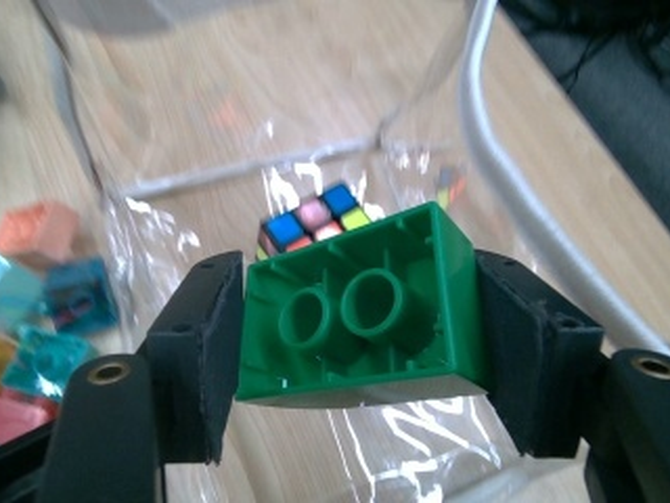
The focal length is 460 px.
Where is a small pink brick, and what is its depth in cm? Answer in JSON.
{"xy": [40, 225], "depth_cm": 24.2}
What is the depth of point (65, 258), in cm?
25.4
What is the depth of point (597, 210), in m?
0.354
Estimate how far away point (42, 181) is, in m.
0.290
